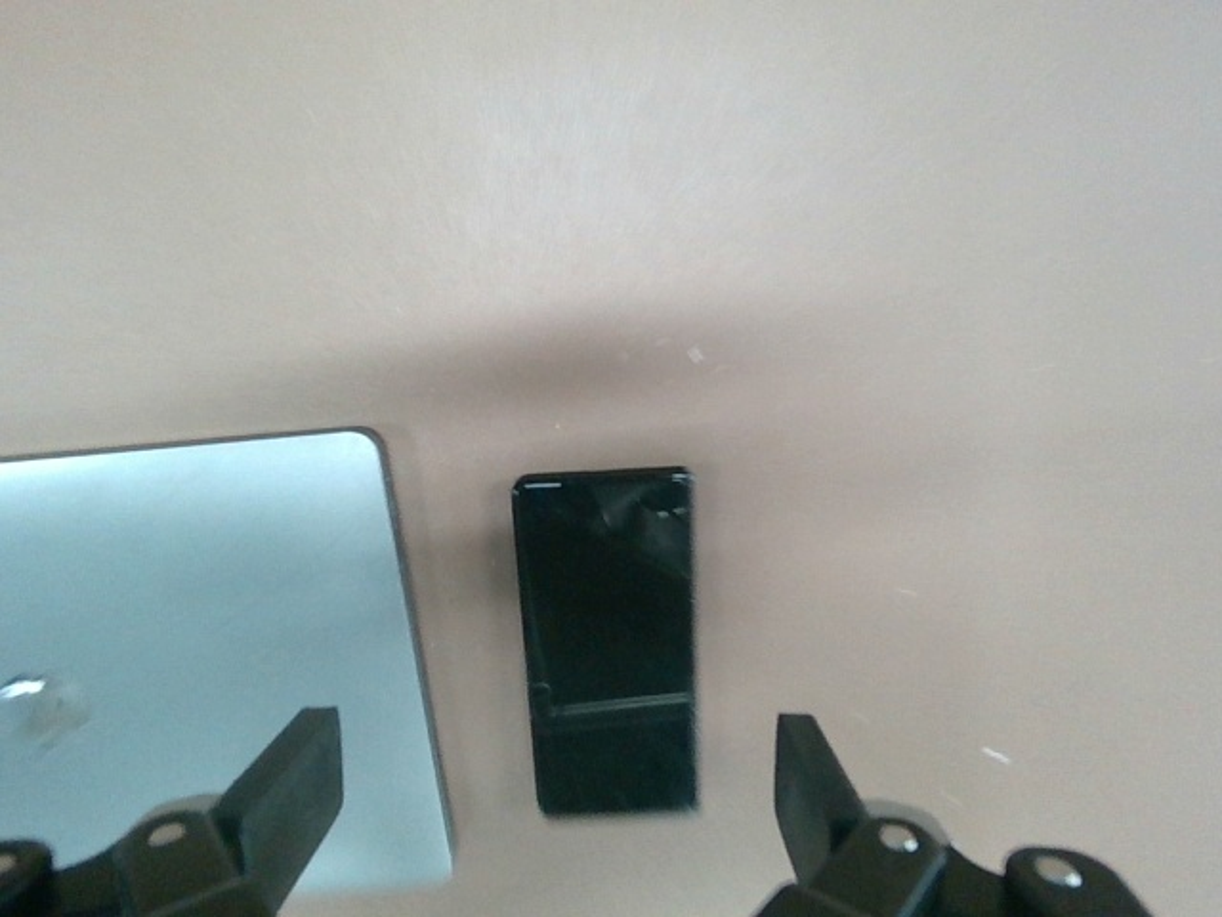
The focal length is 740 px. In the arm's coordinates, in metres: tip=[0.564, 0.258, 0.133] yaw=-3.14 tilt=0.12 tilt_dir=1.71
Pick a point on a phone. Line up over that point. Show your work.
Phone: pixel (600, 535)
Where the gripper would land: (579, 535)
Gap right in the image ≈ 0.009 m
Gap up in the image ≈ -0.001 m
Image right, in the arm's axes = (cos(yaw), sin(yaw)) = (cos(-3.14), sin(-3.14)) = (-1.000, -0.002)
Image up, in the arm's axes = (-sin(yaw), cos(yaw)) = (0.002, -1.000)
Move = gap right * image right + gap up * image up = 0.009 * (-1.000, -0.002) + (-0.001) * (0.002, -1.000) = (-0.009, 0.001) m
Target = tip + move = (0.564, 0.258) + (-0.009, 0.001) = (0.555, 0.259) m
Length of the move = sqrt((-0.009)^2 + 0.001^2) = 0.009 m
Lined up already (within 0.02 m)? 0.009 < 0.02, so yes
